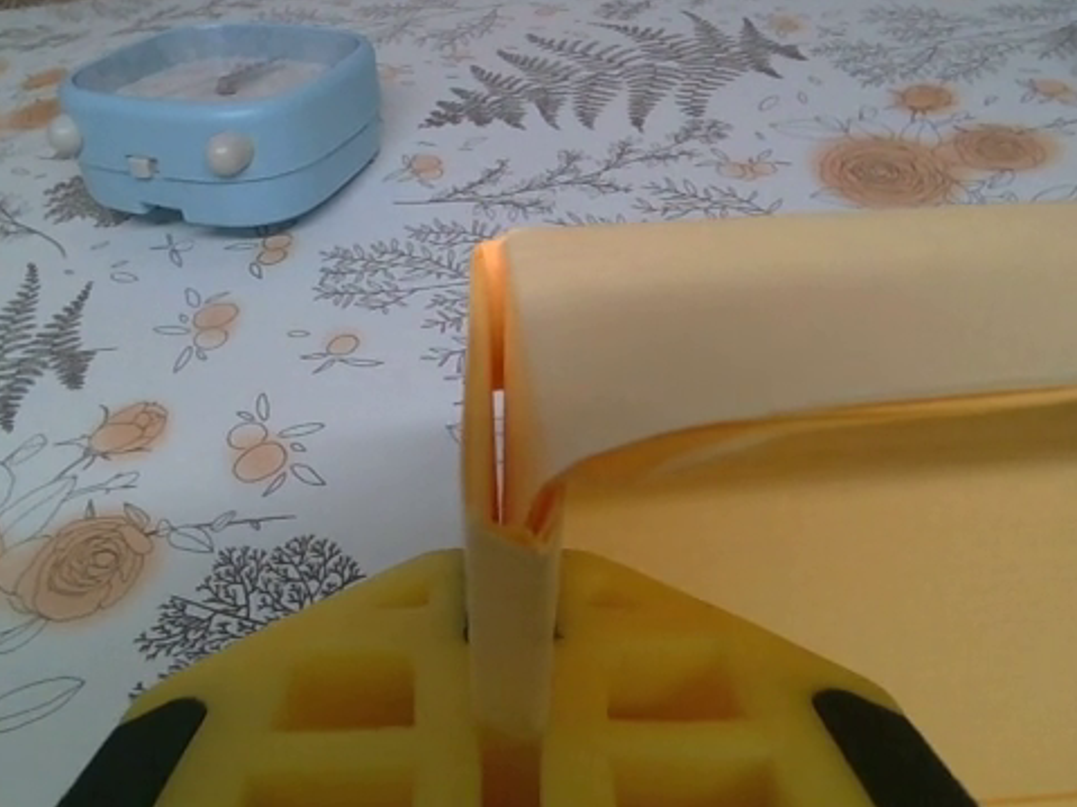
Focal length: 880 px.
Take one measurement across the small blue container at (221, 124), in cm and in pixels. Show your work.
Actual size ~ 10.3 cm
Edges: (50, 127), (378, 127)
Size in pixels = 378 - 50 = 328 px
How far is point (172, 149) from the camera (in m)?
0.26
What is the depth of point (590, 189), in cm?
29.0
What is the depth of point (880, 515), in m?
0.10
